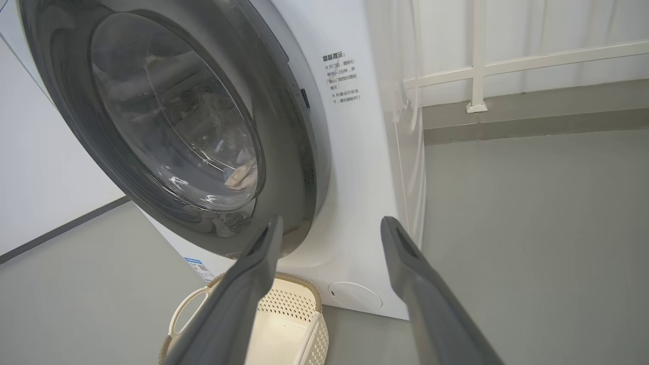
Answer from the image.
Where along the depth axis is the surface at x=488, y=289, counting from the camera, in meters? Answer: 0.479 m
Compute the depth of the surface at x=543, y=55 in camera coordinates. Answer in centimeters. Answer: 79.0 cm
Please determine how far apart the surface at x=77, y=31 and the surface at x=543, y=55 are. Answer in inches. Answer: 46.6 in
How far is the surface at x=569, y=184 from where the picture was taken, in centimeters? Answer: 62.8 cm
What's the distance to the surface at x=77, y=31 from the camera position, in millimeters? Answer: 295 mm
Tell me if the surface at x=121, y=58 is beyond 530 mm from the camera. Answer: Nope
